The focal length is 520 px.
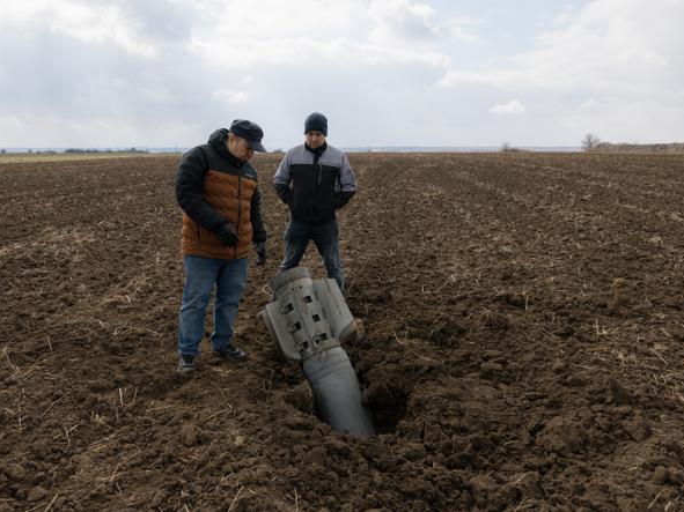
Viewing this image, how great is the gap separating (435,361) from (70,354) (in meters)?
3.10

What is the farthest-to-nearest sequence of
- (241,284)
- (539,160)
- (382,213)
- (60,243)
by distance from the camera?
(539,160), (382,213), (60,243), (241,284)

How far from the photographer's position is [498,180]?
1814 centimetres

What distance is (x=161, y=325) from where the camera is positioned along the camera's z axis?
16.9 feet

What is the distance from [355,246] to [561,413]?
5.27m

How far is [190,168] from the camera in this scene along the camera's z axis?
3723mm

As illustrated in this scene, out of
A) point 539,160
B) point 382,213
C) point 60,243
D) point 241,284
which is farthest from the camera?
point 539,160

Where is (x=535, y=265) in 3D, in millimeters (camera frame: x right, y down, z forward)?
(2519, 121, 6915)

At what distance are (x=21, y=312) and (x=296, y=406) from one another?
3.38m

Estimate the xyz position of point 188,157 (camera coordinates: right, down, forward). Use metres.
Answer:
(-1.12, -0.71, 3.76)

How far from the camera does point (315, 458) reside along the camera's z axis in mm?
2975

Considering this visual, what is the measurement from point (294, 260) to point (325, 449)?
2.50 meters

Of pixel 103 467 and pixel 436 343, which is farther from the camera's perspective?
pixel 436 343

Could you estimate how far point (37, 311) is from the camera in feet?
17.8

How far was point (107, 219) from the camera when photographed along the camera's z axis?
1093 centimetres

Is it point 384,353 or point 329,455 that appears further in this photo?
point 384,353

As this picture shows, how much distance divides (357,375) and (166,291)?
2.86m

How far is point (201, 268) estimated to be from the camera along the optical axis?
4.01 meters

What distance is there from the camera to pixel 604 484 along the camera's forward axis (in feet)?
9.33

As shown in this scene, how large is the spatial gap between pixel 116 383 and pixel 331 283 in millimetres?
1839

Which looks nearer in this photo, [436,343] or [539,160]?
[436,343]

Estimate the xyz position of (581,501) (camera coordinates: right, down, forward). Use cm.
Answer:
(124, 127, 276)

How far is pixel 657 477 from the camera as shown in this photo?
2.85 metres
